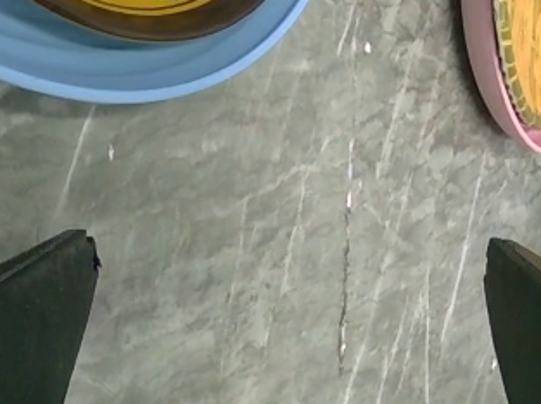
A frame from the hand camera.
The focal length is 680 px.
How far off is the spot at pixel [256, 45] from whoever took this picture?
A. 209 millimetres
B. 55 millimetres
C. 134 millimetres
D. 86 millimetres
A.
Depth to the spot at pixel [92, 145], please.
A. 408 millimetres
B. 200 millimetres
B.
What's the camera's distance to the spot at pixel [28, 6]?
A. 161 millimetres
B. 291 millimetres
A.
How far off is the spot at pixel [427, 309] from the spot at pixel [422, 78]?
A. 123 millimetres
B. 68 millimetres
A.
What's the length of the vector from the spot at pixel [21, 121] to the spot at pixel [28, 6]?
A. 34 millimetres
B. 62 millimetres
A.
